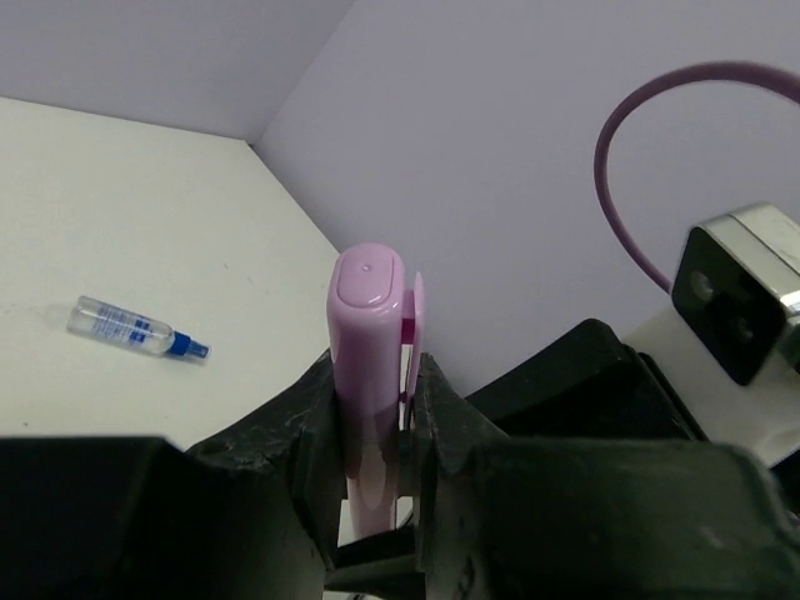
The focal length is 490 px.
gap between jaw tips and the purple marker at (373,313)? 0.06 metres
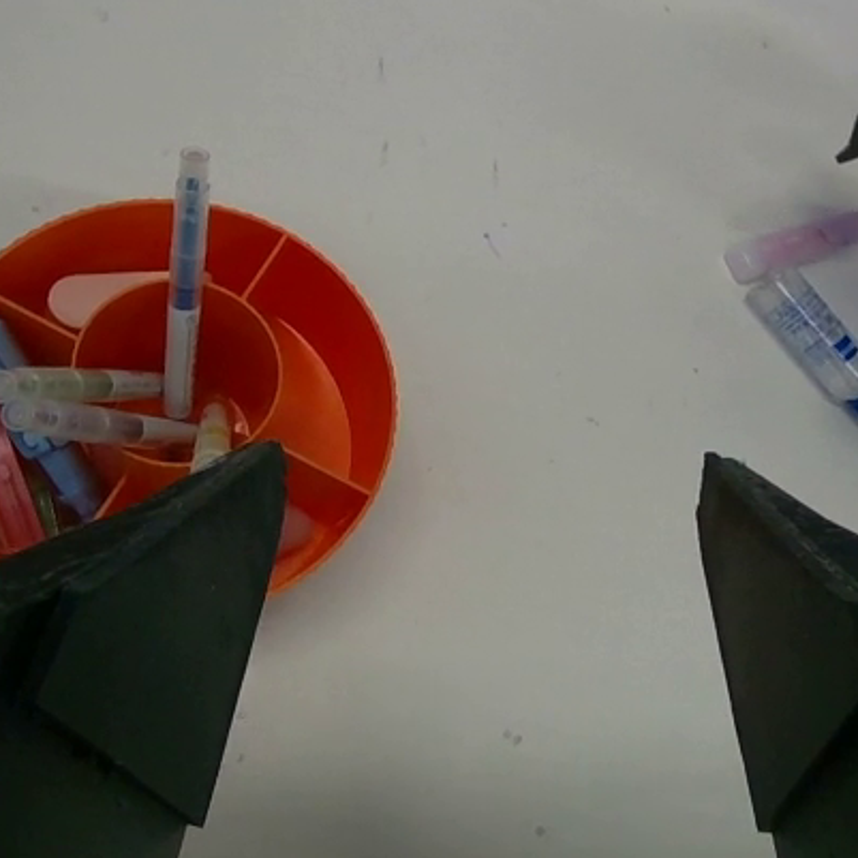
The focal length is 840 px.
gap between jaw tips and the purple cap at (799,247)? 0.45 metres
